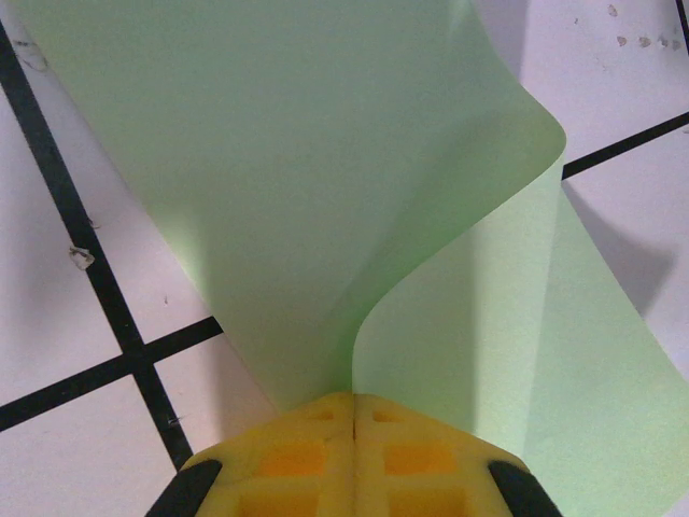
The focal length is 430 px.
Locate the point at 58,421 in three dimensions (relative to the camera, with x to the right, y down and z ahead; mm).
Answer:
(-50, 28, 74)

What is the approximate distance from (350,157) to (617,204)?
93mm

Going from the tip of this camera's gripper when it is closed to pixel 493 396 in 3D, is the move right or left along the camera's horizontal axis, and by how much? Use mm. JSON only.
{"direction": "right", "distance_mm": 38}

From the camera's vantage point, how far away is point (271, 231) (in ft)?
0.293

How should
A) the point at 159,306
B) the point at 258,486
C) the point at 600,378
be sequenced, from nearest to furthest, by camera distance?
the point at 258,486
the point at 159,306
the point at 600,378

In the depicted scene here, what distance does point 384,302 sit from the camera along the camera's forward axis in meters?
0.097

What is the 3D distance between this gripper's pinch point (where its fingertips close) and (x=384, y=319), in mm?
23

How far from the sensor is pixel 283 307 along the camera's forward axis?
9.0 centimetres

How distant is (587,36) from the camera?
12.9 cm

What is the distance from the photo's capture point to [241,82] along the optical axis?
0.286ft

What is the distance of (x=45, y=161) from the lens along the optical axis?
7.3 cm

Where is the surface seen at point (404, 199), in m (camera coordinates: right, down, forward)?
(0.015, -0.015, 0.102)

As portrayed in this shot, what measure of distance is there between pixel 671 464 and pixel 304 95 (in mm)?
159

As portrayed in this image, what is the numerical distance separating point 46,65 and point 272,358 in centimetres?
6.8

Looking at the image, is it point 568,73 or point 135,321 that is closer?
point 135,321

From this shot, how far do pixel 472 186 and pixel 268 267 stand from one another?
0.057 meters

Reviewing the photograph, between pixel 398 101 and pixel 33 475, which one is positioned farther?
pixel 398 101

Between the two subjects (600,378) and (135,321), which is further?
(600,378)

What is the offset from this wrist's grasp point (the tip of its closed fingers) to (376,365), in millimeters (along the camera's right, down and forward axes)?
(6, -11, 2)

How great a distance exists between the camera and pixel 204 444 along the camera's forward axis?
3.27 inches

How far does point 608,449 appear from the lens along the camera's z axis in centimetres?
12.6

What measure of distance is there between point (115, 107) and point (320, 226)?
0.148 ft

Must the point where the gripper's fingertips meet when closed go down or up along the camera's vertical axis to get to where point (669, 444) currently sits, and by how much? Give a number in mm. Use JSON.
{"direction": "down", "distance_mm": 25}

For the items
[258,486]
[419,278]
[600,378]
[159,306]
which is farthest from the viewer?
[600,378]

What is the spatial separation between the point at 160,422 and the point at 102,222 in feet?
0.127

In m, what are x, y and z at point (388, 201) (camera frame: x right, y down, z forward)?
(0.011, -0.014, 0.100)

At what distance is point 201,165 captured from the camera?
0.084m
